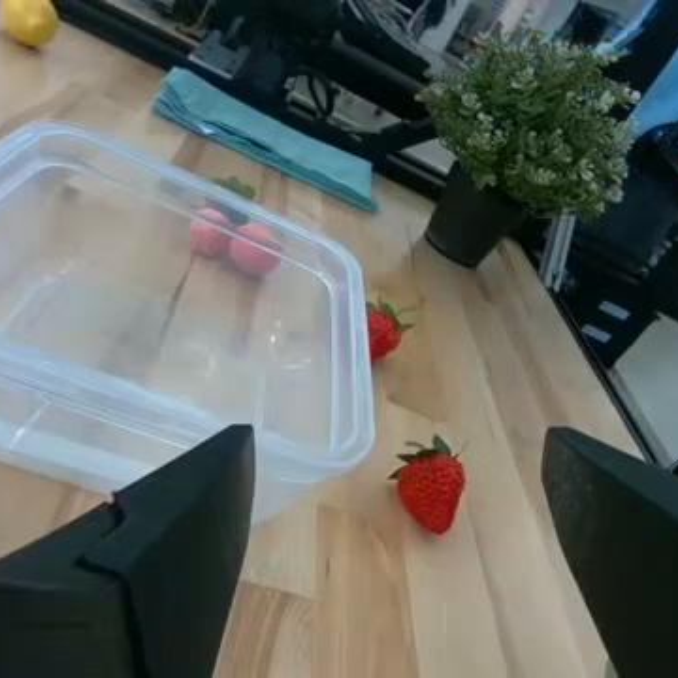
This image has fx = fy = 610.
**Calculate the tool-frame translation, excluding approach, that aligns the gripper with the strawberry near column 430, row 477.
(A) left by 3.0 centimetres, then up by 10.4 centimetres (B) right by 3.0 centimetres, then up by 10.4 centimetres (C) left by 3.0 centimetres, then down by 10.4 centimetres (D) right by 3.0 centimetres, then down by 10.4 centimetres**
(D) right by 3.0 centimetres, then down by 10.4 centimetres

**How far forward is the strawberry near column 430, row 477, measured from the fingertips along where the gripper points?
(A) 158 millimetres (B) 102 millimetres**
(A) 158 millimetres

